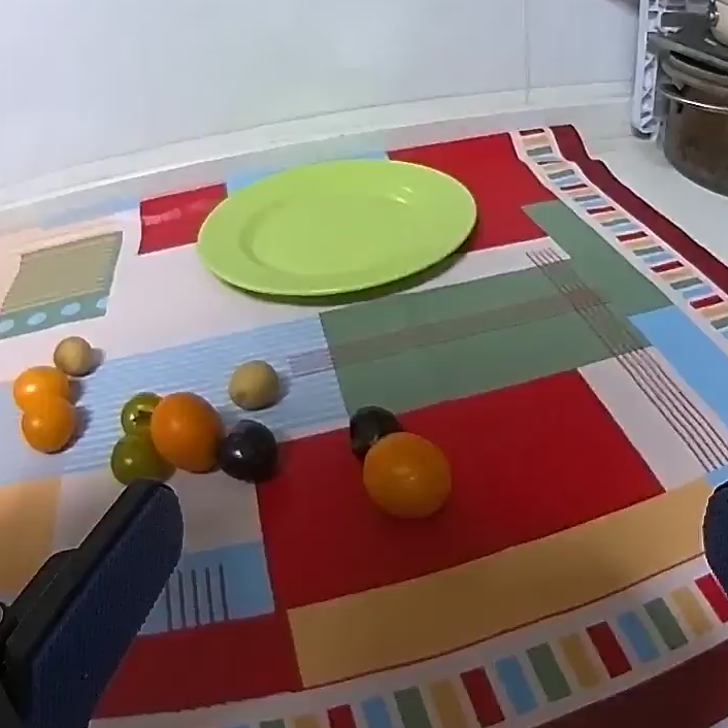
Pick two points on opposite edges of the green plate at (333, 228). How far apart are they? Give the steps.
True size ≈ 21.5 cm
Opposite edges: (197, 245), (475, 210)
Size in pixels = √((475 − 197)² + (245 − 210)²) = 280 px
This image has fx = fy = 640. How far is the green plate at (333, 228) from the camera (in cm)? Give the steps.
Distance from the camera = focal length × true size ÷ size in pixels = 640 × 21.5 ÷ 280 = 49.1 cm
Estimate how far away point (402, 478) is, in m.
0.258
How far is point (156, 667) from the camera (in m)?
0.206
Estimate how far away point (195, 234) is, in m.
0.509
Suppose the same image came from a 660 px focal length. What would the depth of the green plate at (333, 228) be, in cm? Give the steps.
Distance from the camera = focal length × true size ÷ size in pixels = 660 × 21.5 ÷ 280 = 50.7 cm
